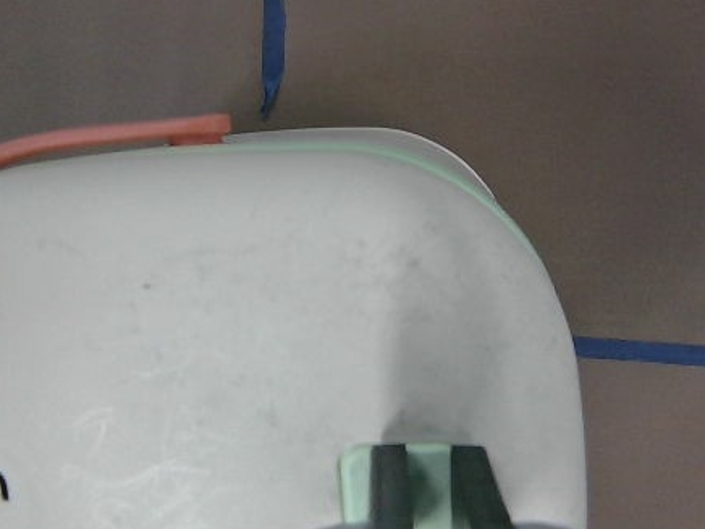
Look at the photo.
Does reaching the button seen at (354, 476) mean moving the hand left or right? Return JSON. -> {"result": "left"}
